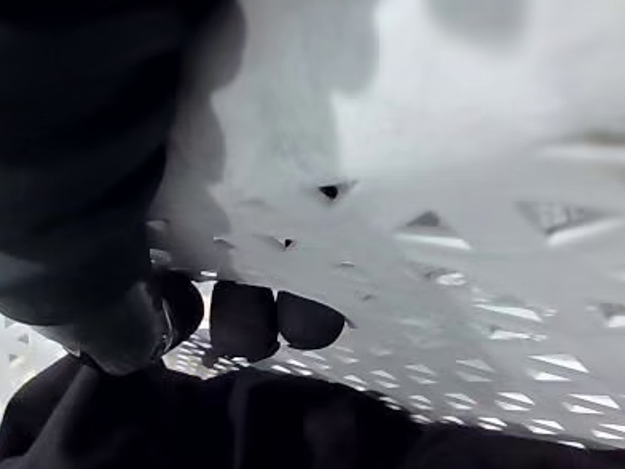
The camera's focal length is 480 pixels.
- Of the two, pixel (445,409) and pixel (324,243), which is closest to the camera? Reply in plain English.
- pixel (324,243)
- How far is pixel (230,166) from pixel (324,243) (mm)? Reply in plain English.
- Estimated: 21mm.
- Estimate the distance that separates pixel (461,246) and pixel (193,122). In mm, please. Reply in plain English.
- About 38mm, straight-line.
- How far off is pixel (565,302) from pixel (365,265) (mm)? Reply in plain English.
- Just about 29mm.
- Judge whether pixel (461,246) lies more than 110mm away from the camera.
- no
